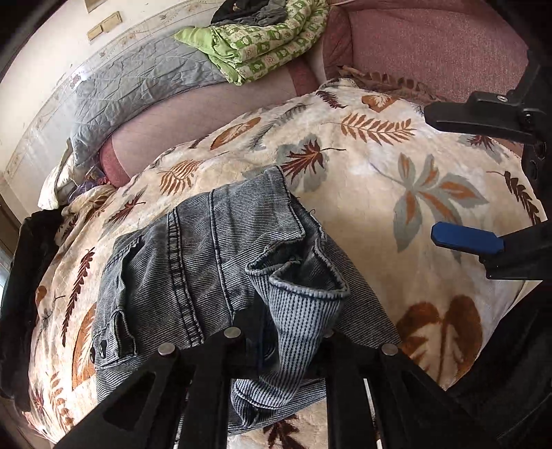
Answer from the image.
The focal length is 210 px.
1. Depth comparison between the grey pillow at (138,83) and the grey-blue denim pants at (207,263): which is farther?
The grey pillow.
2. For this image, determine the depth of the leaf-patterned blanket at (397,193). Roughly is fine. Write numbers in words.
Nineteen centimetres.
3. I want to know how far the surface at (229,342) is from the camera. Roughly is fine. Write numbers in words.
Seven centimetres.
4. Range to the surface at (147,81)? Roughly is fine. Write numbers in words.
Forty-one centimetres.
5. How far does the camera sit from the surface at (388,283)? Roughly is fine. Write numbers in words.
Fourteen centimetres.
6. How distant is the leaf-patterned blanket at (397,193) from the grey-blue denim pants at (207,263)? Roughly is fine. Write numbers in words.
Nineteen centimetres.
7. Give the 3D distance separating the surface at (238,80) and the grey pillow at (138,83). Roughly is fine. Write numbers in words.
Thirty-one centimetres.
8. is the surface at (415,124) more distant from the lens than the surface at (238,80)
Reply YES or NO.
NO.
